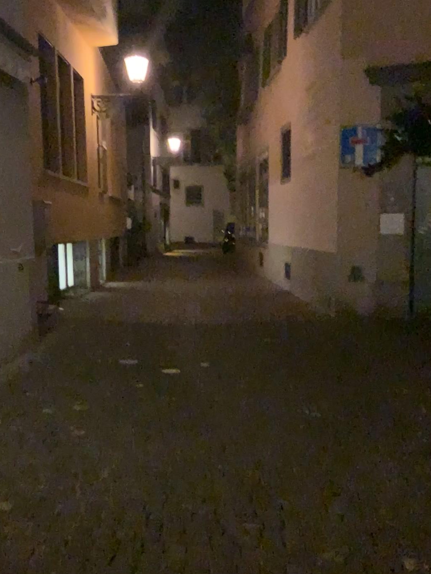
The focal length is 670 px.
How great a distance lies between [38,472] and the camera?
362 cm

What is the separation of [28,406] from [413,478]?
8.78 ft

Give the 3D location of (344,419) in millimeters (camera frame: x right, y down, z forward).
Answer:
(930, 959, 4850)

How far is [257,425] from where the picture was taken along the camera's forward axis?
4.64 metres

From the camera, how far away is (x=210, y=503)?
337 cm

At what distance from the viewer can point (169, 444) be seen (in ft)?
13.7

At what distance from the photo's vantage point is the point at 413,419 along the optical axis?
4880 millimetres

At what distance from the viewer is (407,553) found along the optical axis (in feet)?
9.82

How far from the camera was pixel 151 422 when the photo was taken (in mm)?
4596

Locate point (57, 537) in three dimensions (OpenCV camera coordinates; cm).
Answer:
(-70, 112, 291)

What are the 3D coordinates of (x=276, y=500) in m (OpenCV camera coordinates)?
(0.31, 1.11, 3.45)

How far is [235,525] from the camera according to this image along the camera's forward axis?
3144 mm

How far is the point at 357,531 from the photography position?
3.17 m
